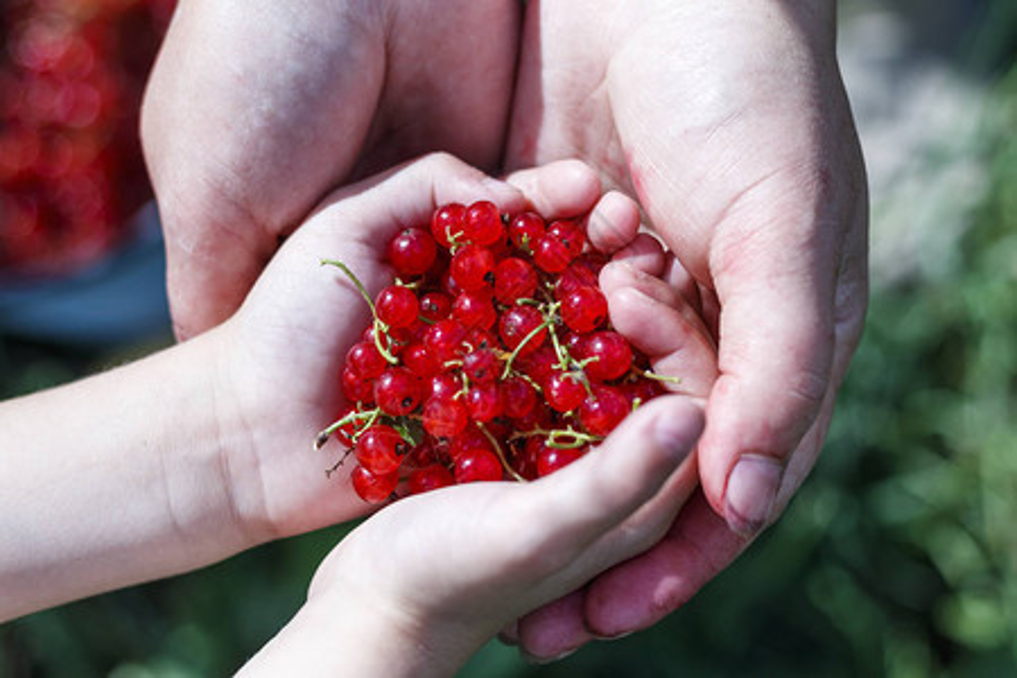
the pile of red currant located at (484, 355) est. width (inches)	2.6
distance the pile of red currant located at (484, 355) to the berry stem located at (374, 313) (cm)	2.7
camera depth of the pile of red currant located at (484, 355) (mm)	282
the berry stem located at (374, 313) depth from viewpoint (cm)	29.5
